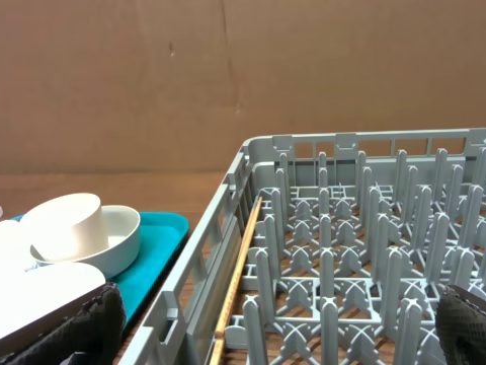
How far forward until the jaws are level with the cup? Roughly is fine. 0.21 m
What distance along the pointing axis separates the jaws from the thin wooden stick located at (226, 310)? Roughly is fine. 0.14 m
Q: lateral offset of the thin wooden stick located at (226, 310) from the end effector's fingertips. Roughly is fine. left: 0.05 m
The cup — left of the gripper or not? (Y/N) Y
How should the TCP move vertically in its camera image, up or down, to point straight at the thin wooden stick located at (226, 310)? down
